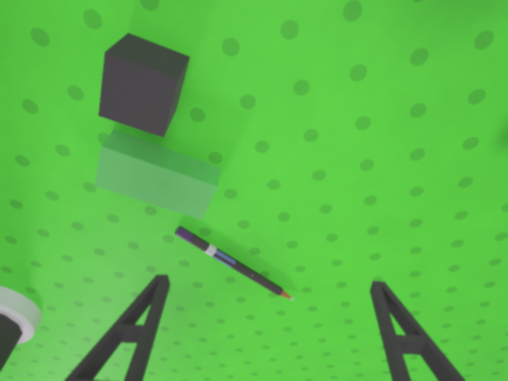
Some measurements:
The side of the gripper that the block at (156, 175) is on is the left.
Lining my fingers up with the pen takes a sideways move of 3.2cm left.
To grasp the block at (142, 83), the jaws have to slide left.
The forward offset of the block at (142, 83) from the gripper's fingertips along the approach axis is 9.1cm.
